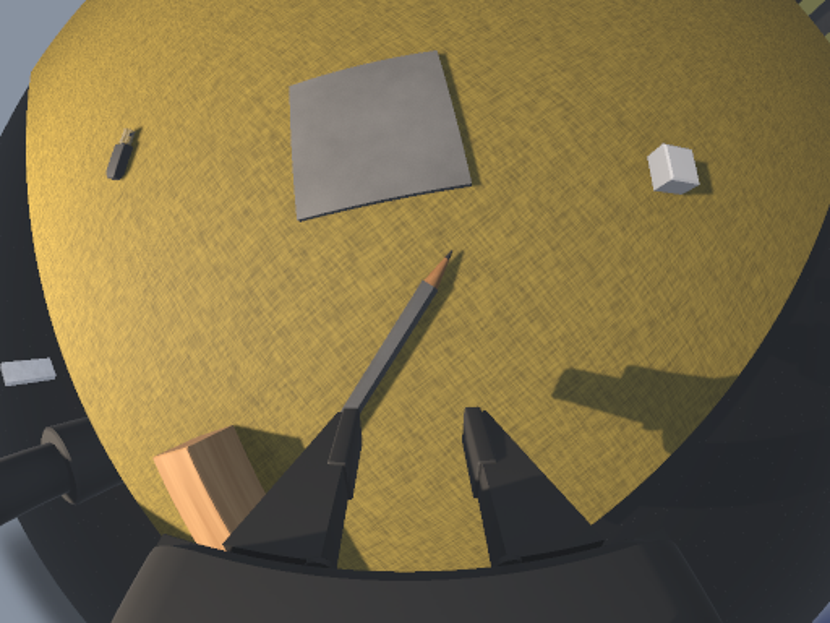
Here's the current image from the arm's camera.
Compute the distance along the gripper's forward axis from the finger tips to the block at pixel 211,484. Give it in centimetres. 2.2cm
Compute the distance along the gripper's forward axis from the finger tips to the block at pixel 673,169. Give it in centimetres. 7.0cm
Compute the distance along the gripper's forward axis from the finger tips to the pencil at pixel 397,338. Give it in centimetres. 7.0cm
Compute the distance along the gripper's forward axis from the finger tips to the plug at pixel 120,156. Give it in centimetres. 14.1cm
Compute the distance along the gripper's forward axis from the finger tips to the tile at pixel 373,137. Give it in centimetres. 11.3cm
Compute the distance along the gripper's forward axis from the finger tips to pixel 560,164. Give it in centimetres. 10.1cm
